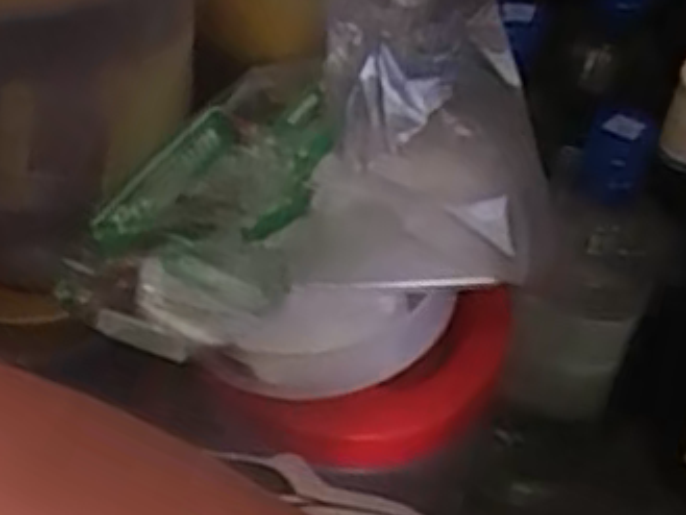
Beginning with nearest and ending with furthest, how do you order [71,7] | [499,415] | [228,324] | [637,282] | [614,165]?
[71,7] → [228,324] → [614,165] → [637,282] → [499,415]

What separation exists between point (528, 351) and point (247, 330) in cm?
23.7

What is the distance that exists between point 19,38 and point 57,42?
1.8 centimetres

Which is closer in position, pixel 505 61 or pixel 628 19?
pixel 505 61

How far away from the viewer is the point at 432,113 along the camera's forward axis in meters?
0.510

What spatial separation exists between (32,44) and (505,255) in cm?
21.8

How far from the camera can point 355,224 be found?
543 mm

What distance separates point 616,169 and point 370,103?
0.488 ft

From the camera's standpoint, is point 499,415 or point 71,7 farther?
point 499,415

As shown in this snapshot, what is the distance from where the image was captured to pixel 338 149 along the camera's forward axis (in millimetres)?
535

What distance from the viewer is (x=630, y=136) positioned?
56.7 centimetres

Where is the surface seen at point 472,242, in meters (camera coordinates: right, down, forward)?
(0.057, -0.007, 0.517)

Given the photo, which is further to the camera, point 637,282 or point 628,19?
point 628,19

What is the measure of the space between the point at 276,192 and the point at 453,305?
0.319 feet

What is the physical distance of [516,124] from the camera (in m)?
0.496

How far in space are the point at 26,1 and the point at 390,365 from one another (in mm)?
220

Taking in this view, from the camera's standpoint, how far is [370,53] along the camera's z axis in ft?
1.657

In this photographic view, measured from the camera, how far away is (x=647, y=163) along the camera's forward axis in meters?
0.589

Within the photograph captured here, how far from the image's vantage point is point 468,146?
512 millimetres

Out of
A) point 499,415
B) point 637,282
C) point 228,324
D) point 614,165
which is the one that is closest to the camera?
point 228,324

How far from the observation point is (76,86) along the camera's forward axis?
0.502 meters

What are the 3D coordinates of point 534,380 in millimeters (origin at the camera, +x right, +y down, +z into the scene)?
(116, 74, 717)

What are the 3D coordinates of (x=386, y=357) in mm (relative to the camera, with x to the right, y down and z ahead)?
(19, 44, 521)
